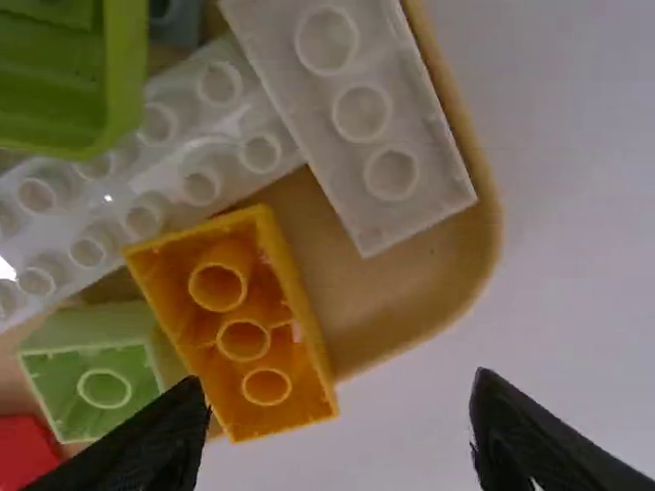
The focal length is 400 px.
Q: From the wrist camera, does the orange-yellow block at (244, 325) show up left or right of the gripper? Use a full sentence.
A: Relative to the end effector, the orange-yellow block at (244, 325) falls on the left.
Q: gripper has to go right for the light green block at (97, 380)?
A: No
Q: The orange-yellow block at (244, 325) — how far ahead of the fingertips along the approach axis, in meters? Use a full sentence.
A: In the gripper's forward direction, the gap from the tips to the orange-yellow block at (244, 325) measures 0.014 m.
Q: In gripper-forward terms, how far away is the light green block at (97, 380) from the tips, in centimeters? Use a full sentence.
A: To be level with the light green block at (97, 380), the gripper must still advance 0.8 cm.
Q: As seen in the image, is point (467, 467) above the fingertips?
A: No.
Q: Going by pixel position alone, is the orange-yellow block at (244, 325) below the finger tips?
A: No.
